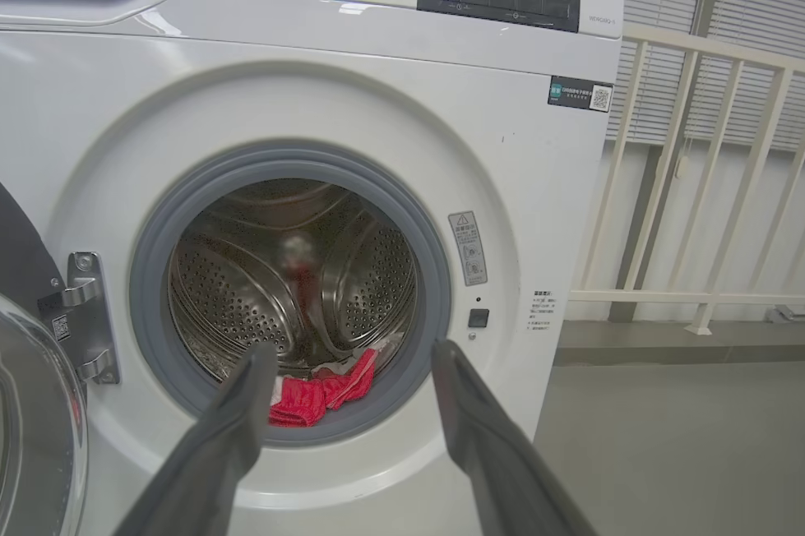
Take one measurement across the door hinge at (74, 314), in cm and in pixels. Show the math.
Real span ≈ 10.2 cm
Endpoints: (67, 271), (85, 379)
Apparent span = √((85 − 67)² + (379 − 271)²) = 109 px
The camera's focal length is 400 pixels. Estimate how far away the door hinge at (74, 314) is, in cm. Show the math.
Distance from the camera = focal length × real span / apparent span = 400 × 10.2 / 109 = 37.4 cm
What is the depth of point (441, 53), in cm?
34.0
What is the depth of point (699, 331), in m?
1.454
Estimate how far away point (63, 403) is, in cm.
24.7
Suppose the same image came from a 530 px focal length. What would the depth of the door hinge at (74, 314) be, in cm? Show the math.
Distance from the camera = focal length × real span / apparent span = 530 × 10.2 / 109 = 49.6 cm
